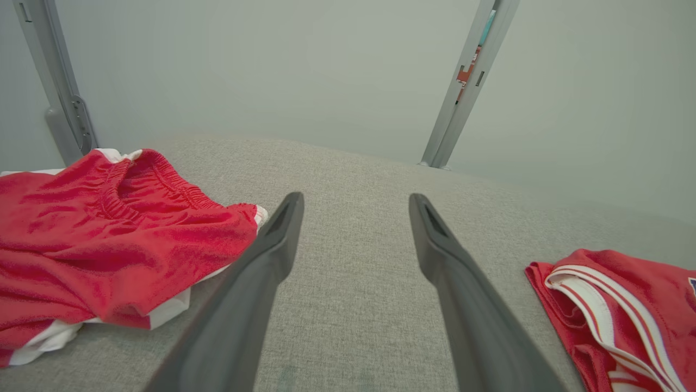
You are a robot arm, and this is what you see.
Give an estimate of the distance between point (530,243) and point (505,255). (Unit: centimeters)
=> 5.1
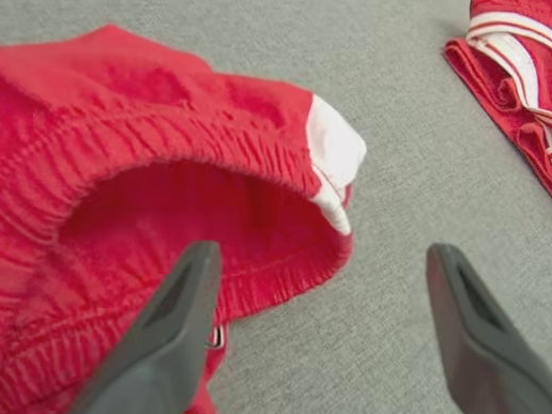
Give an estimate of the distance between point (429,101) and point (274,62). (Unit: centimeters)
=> 11.1
